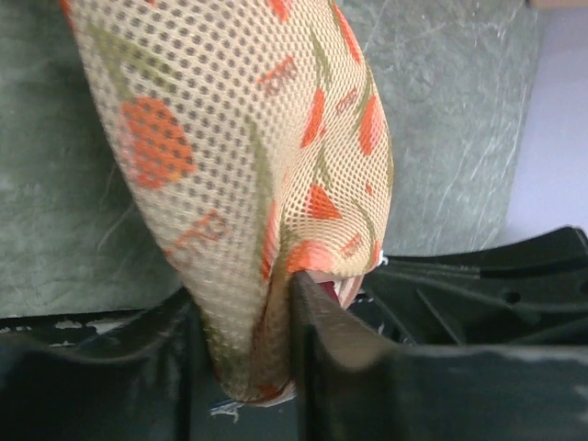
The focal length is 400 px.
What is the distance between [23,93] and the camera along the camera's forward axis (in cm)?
14.4

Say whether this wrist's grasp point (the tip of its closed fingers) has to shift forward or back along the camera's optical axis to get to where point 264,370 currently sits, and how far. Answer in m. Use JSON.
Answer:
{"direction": "back", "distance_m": 0.021}

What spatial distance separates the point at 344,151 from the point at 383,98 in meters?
0.166

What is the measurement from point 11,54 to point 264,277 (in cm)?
12.5

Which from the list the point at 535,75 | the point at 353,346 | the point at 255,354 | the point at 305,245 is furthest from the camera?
the point at 535,75

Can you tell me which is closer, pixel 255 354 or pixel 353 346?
pixel 353 346

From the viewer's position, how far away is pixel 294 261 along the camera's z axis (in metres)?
0.138

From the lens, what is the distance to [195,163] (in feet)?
0.351

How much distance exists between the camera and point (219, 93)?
105 mm

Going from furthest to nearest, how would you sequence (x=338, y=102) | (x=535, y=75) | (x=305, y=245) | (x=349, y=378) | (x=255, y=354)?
(x=535, y=75)
(x=338, y=102)
(x=305, y=245)
(x=255, y=354)
(x=349, y=378)

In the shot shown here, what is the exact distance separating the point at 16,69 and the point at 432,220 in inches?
15.65

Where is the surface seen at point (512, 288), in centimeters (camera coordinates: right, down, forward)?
(11.3, 3.6, 21.1)

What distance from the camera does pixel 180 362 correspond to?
73mm

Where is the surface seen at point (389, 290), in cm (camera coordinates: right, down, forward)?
(5.4, 4.0, 22.8)

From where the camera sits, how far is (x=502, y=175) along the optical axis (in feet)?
1.966

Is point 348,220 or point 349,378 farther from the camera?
point 348,220

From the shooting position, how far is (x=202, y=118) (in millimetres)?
104

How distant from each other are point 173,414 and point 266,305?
0.060 meters

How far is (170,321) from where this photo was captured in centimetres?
8.7

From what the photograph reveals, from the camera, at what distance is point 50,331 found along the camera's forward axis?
164mm

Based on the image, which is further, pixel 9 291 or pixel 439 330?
pixel 439 330

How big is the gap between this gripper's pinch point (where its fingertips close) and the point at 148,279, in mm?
77

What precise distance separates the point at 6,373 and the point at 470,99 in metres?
0.514

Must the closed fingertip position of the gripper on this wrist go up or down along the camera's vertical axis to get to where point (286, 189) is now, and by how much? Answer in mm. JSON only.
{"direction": "up", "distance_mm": 29}

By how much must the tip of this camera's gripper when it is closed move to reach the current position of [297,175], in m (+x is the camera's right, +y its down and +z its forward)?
(0.016, -0.036, 0.002)

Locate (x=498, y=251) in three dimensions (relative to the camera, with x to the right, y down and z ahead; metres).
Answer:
(0.116, 0.017, 0.230)

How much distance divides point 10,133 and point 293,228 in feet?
0.372
